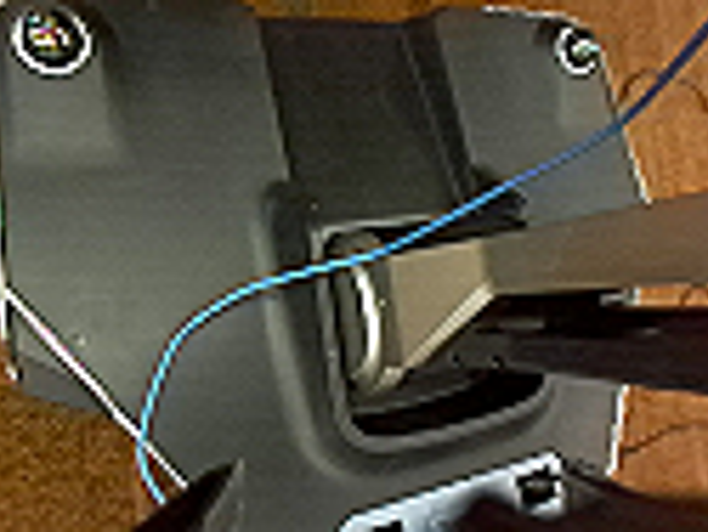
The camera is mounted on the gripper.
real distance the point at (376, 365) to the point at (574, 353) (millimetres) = 145
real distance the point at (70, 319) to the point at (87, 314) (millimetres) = 12
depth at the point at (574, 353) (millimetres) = 244
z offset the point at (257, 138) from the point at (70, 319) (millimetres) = 80
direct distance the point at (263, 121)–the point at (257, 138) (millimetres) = 17
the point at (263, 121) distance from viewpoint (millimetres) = 444
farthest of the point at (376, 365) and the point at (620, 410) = point at (620, 410)
